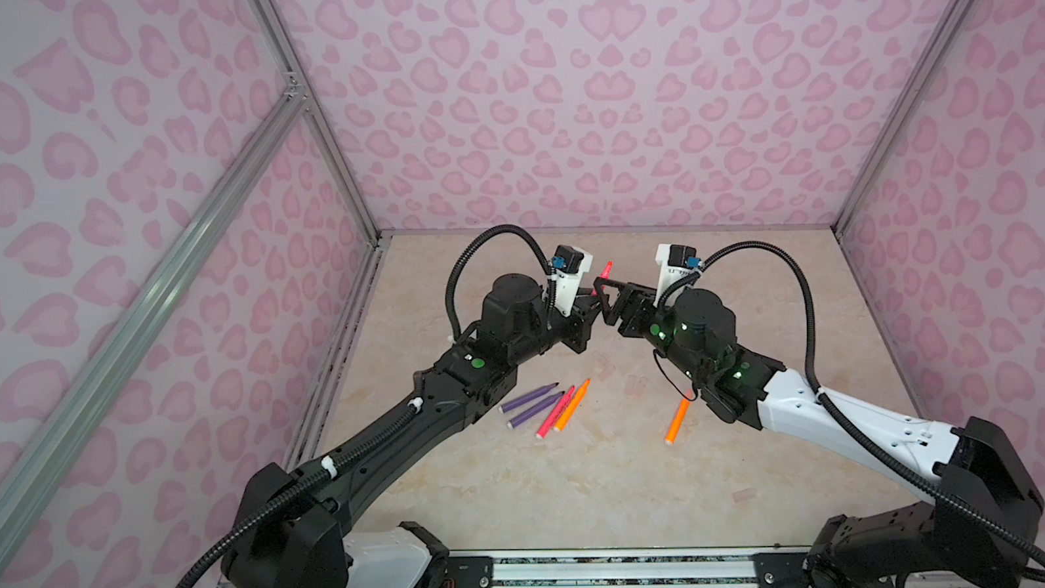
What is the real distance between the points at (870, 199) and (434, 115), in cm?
100.4
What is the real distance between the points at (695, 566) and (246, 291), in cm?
86.3
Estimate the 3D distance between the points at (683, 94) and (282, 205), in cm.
81.3
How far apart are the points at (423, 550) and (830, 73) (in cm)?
106.9
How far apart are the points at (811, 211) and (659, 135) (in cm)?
46.6
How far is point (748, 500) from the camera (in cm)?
82.9
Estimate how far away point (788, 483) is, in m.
0.85
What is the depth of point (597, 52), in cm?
93.2
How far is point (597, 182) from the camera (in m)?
1.16
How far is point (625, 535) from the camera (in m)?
0.80
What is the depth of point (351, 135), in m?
1.06
